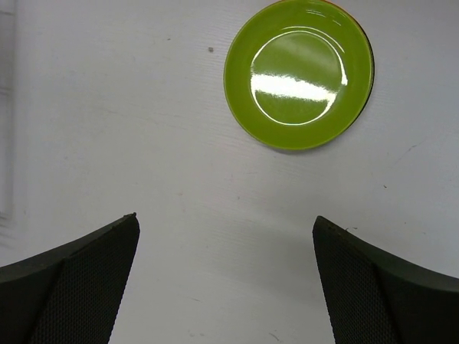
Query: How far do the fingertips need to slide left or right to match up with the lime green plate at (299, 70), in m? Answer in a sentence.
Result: The lateral move that lines the hand up with the lime green plate at (299, 70) is 0.072 m right.
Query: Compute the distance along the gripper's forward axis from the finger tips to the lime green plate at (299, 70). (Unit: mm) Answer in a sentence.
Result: The approach depth from the fingertips to the lime green plate at (299, 70) is about 223 mm.
